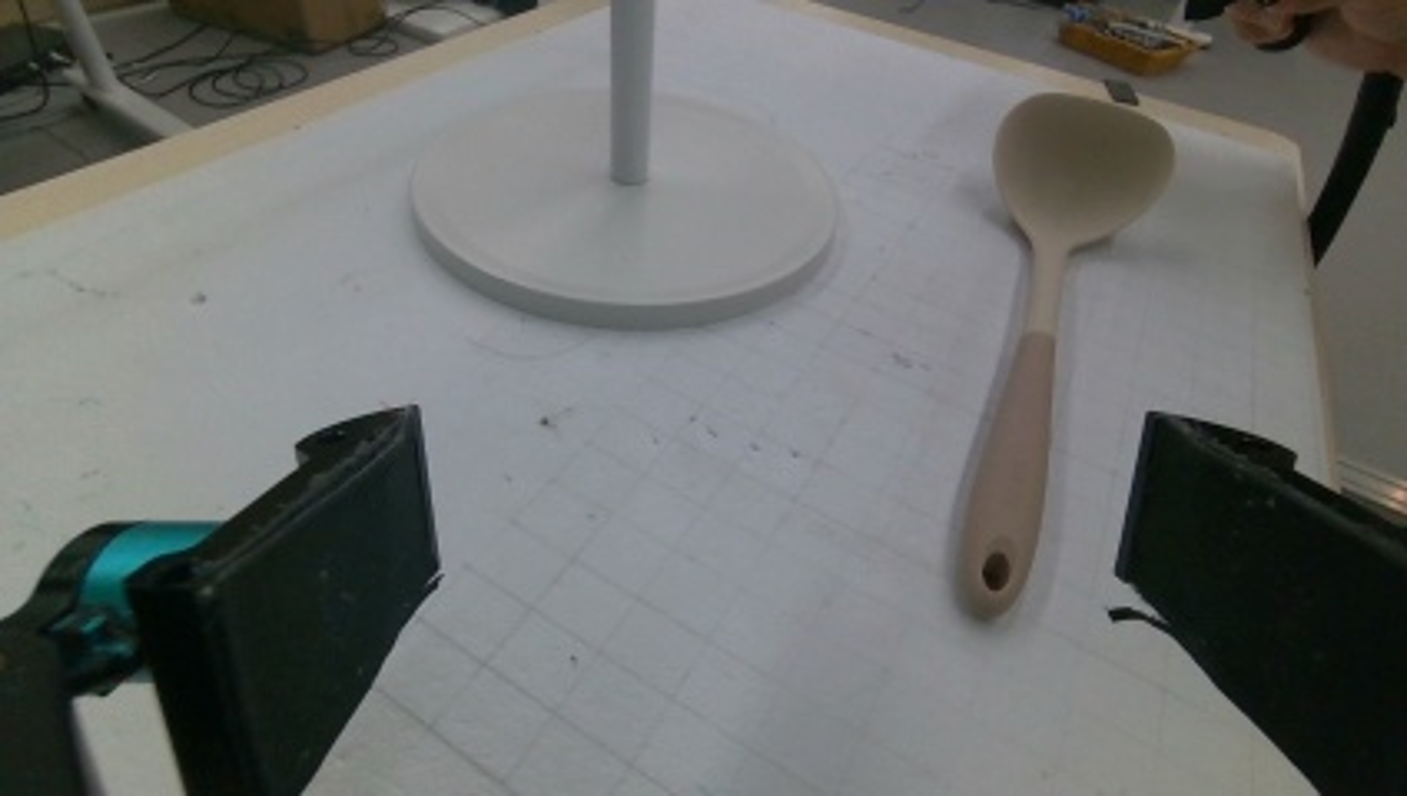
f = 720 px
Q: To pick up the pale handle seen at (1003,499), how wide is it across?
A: 21 mm
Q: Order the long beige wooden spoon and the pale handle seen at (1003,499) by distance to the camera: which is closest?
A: the pale handle
